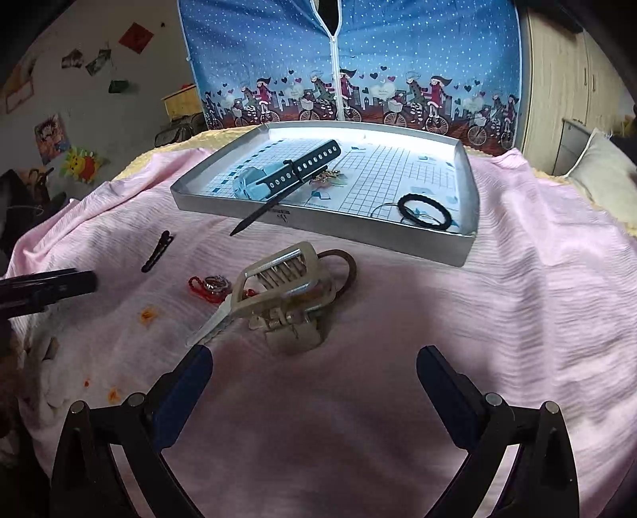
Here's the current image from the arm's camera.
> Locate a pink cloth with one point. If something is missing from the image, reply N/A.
518,319
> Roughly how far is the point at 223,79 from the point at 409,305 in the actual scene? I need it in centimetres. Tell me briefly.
The distance is about 127.8 centimetres.
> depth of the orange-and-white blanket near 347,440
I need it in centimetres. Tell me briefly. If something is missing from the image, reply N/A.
N/A
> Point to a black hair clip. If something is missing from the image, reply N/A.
157,251
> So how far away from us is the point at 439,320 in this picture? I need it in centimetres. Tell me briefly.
The camera is 13.7 centimetres from the point at 439,320.
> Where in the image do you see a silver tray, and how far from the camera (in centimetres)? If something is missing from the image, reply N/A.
319,223, 20.2 centimetres
